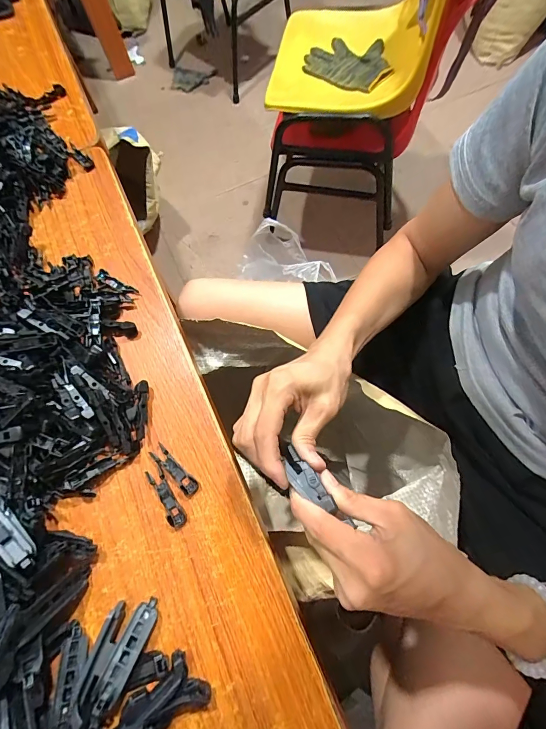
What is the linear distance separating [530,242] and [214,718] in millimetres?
407

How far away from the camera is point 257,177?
1293 millimetres

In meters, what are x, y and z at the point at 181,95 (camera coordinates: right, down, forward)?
(-0.378, -1.115, 1.484)

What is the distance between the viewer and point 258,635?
280 mm

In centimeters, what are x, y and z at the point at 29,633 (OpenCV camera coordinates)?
(-17.3, 19.1, 25.5)

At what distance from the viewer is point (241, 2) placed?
4.374 feet

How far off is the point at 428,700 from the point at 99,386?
41.1cm

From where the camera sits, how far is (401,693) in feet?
1.115

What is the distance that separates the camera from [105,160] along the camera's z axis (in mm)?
466

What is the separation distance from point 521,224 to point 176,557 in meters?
0.367

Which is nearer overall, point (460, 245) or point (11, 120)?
point (460, 245)

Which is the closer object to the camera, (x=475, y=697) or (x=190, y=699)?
(x=190, y=699)

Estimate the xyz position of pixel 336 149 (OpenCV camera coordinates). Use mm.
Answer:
(151, -513, 855)

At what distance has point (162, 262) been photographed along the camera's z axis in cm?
110.8

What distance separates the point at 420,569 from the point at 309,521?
0.223 feet

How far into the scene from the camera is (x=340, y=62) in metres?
0.854

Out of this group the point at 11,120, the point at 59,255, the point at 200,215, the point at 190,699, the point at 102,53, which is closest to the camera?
the point at 190,699

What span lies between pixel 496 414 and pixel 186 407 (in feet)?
0.973

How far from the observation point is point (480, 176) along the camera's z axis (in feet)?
0.939

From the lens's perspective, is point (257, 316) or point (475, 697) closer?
point (475, 697)

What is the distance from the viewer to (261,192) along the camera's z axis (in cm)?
126.1

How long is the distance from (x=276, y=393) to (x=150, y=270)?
24.2cm

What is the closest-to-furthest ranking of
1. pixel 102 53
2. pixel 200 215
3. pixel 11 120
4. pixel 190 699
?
1. pixel 190 699
2. pixel 11 120
3. pixel 200 215
4. pixel 102 53
